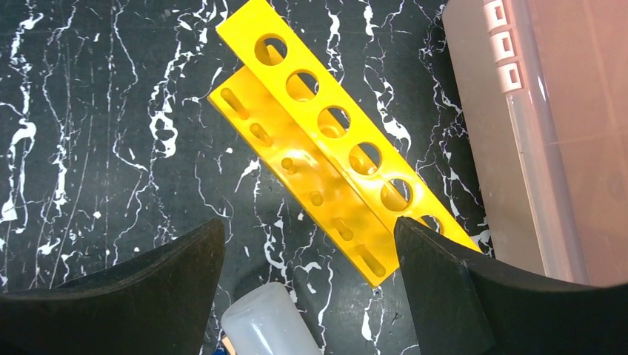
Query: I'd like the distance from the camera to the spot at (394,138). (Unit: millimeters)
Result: about 304 mm
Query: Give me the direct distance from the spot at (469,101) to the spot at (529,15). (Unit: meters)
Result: about 0.095 m
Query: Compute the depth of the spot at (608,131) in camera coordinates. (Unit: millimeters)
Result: about 157 mm
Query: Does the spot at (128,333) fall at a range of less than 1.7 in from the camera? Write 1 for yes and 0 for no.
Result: 0
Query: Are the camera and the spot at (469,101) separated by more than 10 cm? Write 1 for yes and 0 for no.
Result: 1
